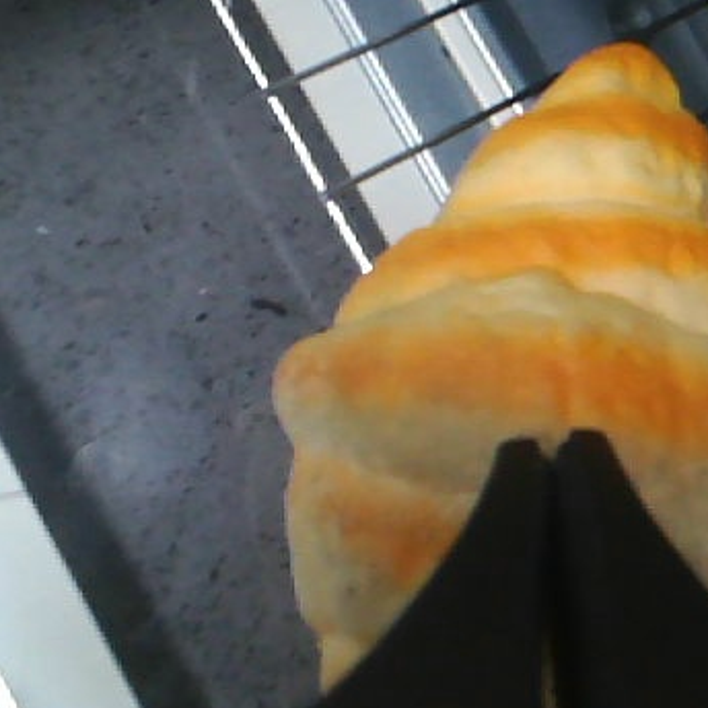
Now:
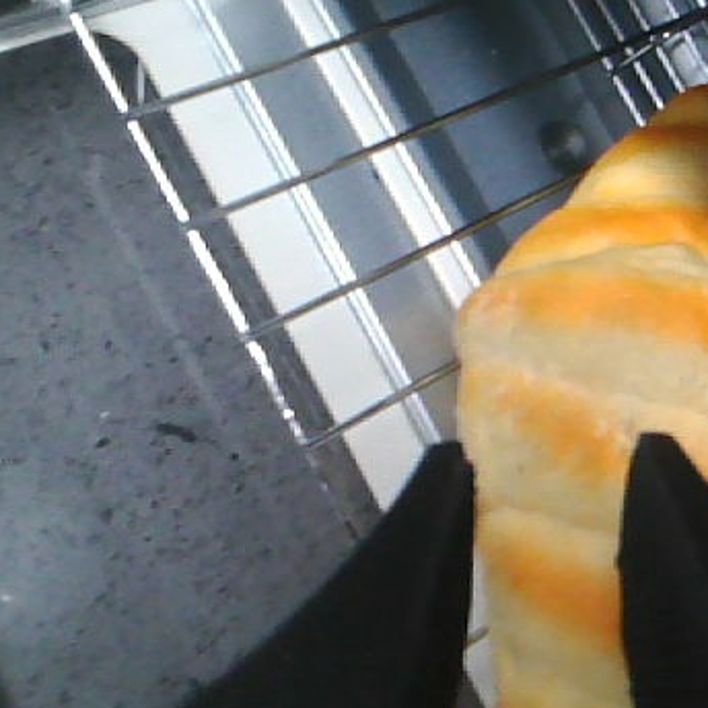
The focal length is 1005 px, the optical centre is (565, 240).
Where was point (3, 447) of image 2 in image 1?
[111, 319]
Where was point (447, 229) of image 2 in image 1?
[509, 92]
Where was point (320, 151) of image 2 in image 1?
[385, 19]
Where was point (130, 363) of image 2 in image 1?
[225, 242]
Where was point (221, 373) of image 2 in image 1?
[309, 252]
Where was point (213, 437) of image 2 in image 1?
[303, 311]
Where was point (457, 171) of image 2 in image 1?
[527, 41]
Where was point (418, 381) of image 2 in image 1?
hidden
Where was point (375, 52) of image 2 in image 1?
out of view
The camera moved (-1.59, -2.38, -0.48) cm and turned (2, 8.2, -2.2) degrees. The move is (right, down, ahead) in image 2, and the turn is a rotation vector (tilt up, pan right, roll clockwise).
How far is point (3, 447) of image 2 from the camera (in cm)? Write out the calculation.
Same point in image 1: (111, 319)
Lens distortion: small
Without the rotation = (111, 319) rotated by (-2, -8.2, 2.2) degrees = (-81, 340)
Disparity in y = 340 - 447 = -107 px
Pixels from centre = 340 - 240 = 100 px
Depth = (focal length * move down - pixels from centre * move ahead) / disparity = (1005 * (-2.38) - 100 * (-0.48)) / (-107) = (-2391.9 - (-48)) / (-107) = -2343.9 / (-107) = 21.9 cm
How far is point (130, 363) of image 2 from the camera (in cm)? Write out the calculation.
Same point in image 1: (225, 242)
Lens distortion: small
Without the rotation = (225, 242) rotated by (-2, -8.2, 2.2) degrees = (55, 262)
Disparity in y = 262 - 363 = -101 px
Pixels from centre = 262 - 240 = 22 px
Depth = (focal length * move down - pixels from centre * move ahead) / disparity = (1005 * (-2.38) - 22 * (-0.48)) / (-101) = (-2391.9 - (-10.56)) / (-101) = -2381.34 / (-101) = 23.6 cm
